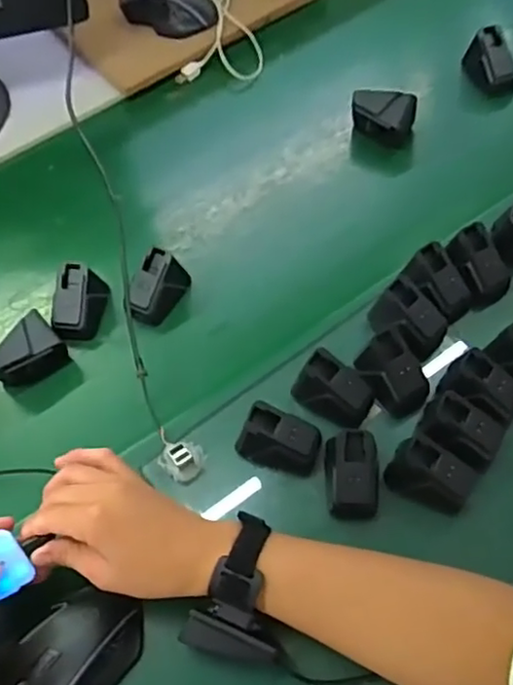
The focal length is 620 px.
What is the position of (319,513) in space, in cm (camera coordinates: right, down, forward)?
(5.5, 14.7, 51.9)

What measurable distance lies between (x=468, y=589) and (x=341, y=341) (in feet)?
0.858

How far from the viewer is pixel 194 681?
43.8 cm

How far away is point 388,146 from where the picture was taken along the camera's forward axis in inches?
29.57

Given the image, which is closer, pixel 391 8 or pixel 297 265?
pixel 297 265

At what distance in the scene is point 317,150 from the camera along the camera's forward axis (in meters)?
0.764

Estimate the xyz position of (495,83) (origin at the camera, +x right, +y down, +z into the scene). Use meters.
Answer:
(0.268, -0.276, 0.762)

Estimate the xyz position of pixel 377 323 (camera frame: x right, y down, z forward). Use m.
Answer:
(0.109, -0.014, 0.573)

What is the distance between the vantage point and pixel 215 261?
2.259 feet

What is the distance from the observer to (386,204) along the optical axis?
2.319ft

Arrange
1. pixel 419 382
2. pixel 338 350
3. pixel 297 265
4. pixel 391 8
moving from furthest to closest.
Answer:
pixel 391 8
pixel 297 265
pixel 338 350
pixel 419 382

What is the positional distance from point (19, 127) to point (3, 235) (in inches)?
5.38

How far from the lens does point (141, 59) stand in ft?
2.772

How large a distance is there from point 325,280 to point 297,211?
0.109 meters

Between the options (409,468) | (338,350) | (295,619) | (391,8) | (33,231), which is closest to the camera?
(295,619)

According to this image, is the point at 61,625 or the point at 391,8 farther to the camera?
the point at 391,8

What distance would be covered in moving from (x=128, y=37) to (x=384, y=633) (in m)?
0.764

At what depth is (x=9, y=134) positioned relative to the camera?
2.619 ft

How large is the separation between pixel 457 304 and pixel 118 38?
0.552 m

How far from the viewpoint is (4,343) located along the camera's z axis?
1.899 feet

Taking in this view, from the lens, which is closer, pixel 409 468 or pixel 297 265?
pixel 409 468

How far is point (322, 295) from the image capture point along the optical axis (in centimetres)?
62.7

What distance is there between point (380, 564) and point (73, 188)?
1.842 feet
